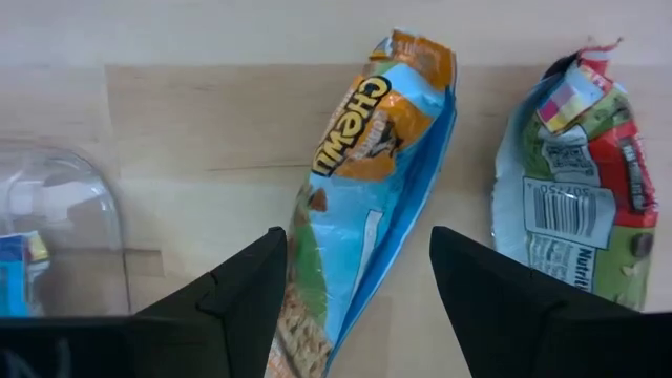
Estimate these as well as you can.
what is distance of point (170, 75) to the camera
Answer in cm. Its depth is about 12.6 cm.
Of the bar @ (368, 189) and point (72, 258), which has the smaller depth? Closer: the bar @ (368, 189)
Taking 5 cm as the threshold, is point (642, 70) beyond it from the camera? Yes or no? Yes
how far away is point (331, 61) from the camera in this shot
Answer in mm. Looks like 116 mm.
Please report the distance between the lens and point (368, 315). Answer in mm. That's 138 mm.
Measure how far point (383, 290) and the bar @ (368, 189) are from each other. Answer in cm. Looks like 4.9 cm.
